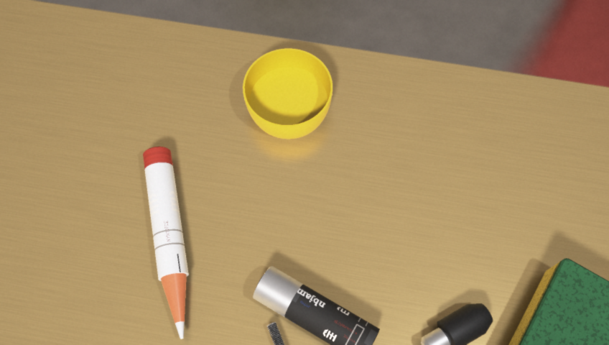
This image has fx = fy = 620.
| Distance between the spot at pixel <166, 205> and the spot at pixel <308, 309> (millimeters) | 104 |
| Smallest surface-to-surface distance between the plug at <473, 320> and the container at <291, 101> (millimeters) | 137 |
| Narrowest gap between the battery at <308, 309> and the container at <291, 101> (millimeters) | 83 |
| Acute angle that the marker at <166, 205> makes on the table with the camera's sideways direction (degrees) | 78 |
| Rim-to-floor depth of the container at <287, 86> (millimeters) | 18 |
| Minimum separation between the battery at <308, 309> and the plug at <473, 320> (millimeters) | 23 |
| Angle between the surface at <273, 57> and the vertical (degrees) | 2 |
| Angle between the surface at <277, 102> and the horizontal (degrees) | 0 |
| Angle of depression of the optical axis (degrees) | 68 |
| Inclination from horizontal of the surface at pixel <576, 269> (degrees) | 0 |
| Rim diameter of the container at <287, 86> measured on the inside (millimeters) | 54 |
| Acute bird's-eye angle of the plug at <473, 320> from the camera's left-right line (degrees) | 29 |
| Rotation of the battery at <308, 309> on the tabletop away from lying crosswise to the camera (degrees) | 31 |
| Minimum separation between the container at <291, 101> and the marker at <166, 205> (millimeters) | 54 |
